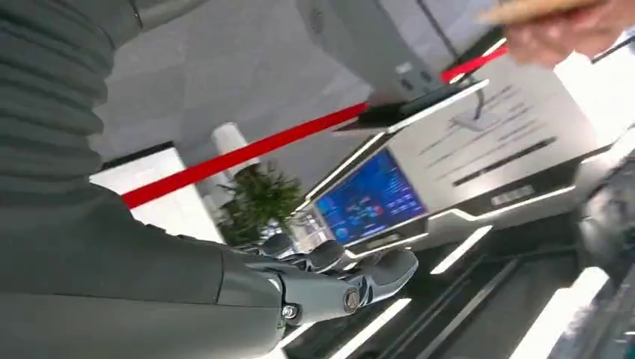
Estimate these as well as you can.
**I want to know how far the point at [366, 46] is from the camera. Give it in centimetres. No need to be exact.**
Close to 111 cm.

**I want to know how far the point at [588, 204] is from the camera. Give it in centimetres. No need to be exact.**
Close to 213 cm.

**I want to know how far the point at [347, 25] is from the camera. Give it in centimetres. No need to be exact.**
Close to 112 cm.

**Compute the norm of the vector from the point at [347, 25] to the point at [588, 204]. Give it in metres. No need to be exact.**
Roughly 2.09 m in a straight line.

